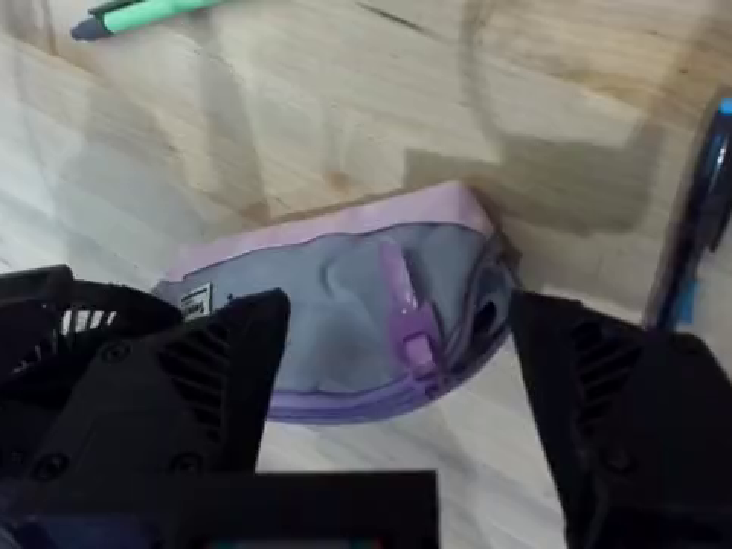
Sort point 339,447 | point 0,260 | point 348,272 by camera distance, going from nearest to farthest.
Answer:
point 348,272 < point 339,447 < point 0,260

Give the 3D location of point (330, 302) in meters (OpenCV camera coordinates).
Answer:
(-0.015, 0.012, 0.235)

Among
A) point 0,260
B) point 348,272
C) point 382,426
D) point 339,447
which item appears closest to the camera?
point 348,272

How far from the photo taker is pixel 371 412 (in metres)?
0.212

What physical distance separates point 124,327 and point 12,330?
49 millimetres

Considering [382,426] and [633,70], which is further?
[382,426]

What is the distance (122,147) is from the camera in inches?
13.91

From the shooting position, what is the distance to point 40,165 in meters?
0.408

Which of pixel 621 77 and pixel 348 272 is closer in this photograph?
pixel 621 77

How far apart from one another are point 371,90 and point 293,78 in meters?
0.042

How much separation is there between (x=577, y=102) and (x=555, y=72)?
0.046ft

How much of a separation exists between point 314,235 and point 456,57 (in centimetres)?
10.3

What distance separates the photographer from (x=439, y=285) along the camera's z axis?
0.211 metres

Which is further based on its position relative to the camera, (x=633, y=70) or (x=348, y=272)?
(x=348, y=272)

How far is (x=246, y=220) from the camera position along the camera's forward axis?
13.10 inches

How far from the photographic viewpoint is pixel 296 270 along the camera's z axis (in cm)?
25.7

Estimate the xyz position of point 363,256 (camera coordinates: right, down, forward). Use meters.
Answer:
(-0.001, -0.007, 0.236)

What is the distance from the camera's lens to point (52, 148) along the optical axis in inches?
15.38

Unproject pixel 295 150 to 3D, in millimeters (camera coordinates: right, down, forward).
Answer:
(-36, -64, 288)

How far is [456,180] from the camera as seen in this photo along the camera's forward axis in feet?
0.820

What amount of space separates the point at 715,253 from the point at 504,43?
116 millimetres

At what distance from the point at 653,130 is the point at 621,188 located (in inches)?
1.00

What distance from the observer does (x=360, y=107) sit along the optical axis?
0.839ft
